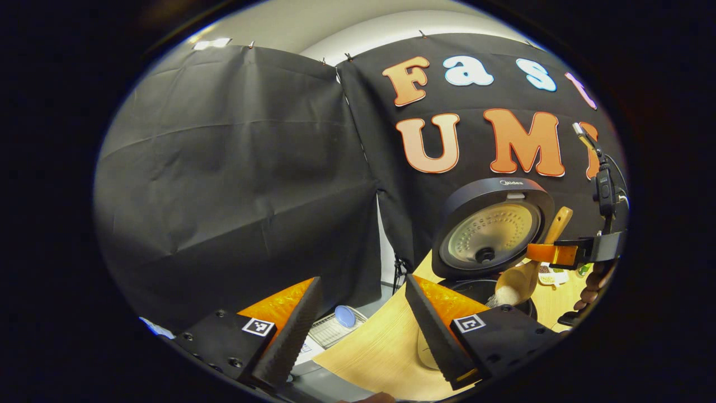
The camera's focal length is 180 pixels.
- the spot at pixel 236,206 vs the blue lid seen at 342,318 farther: the blue lid seen at 342,318
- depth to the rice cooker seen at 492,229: 240 mm
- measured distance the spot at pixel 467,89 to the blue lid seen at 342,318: 1608 mm
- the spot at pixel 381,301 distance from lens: 1236 mm
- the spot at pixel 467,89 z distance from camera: 519 mm
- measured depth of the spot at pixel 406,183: 993 mm
